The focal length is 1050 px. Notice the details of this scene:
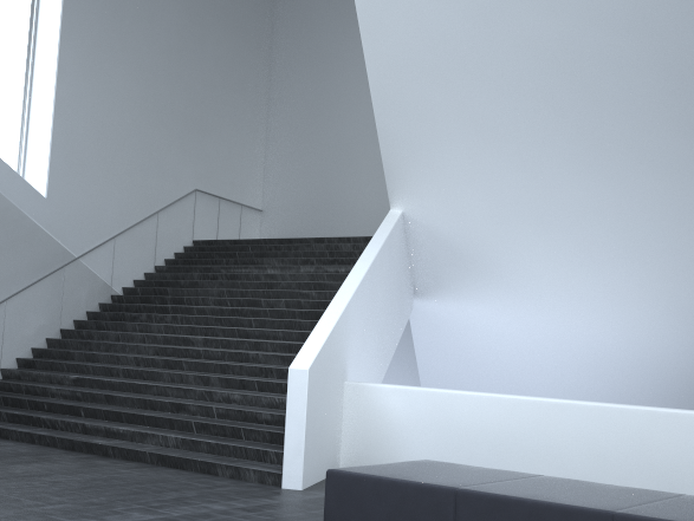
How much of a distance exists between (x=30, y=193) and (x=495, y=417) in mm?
9193

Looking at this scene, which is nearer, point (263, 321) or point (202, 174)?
point (263, 321)

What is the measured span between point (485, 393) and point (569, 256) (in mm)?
4021

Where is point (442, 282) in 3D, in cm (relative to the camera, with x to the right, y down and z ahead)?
(160, 37, 1769)

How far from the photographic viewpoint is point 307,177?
24.8 metres

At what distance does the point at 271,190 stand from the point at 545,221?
1163 cm

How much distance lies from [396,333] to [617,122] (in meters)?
5.50

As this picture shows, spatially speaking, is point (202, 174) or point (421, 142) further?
point (202, 174)

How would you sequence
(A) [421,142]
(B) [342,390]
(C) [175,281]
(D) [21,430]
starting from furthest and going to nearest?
(C) [175,281] → (A) [421,142] → (D) [21,430] → (B) [342,390]

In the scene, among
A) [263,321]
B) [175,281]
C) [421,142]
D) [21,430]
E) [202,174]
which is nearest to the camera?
[21,430]

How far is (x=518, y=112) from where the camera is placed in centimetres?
1350

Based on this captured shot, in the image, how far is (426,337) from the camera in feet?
63.8

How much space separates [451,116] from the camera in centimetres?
1435

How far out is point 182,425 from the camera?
1303 centimetres

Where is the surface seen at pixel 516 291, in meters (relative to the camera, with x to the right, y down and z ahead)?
(2.64, 0.48, 16.57)

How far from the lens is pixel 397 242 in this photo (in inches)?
649

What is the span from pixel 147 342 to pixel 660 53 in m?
9.12

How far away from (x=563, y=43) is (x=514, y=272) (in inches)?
191

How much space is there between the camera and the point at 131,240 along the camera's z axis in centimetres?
2005

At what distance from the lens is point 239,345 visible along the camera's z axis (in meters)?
15.5

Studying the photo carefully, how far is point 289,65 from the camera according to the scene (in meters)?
25.5

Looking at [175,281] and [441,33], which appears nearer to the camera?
[441,33]

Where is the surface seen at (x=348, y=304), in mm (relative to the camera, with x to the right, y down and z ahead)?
(11, 537, 12950)
